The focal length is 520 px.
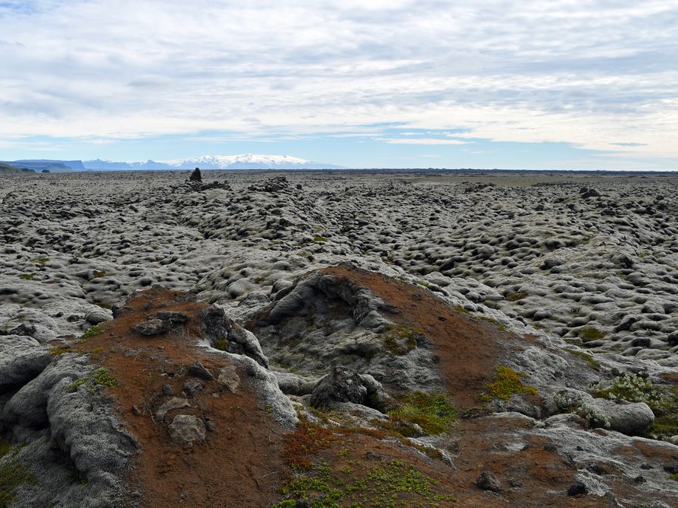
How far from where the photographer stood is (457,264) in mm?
35750

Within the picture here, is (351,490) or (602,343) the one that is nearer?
(351,490)

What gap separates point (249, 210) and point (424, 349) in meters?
35.9

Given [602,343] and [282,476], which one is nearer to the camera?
[282,476]

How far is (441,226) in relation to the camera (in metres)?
50.9

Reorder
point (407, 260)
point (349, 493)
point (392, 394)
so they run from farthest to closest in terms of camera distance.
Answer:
point (407, 260) → point (392, 394) → point (349, 493)

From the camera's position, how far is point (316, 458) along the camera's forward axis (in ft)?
31.3

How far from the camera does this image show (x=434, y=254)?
37967 mm

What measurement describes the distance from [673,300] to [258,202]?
38.6m

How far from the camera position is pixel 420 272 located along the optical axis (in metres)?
35.0

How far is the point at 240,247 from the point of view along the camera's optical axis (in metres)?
35.9

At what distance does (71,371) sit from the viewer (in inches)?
414

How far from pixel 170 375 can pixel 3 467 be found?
10.8ft

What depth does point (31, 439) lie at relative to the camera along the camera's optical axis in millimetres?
9947

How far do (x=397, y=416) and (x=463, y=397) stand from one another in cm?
238

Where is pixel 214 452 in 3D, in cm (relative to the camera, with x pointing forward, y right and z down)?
(923, -223, 356)

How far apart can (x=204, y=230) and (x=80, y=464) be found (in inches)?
1568

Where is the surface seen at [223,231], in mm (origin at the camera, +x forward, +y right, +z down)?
(44386, -9940, -1973)

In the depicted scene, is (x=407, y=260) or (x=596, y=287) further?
(x=407, y=260)

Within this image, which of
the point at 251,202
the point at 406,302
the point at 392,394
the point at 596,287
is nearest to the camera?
the point at 392,394

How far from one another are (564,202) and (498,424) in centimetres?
6198

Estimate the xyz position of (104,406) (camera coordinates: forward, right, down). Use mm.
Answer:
(9611, -4402, 2867)

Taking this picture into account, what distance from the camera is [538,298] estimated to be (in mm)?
26427
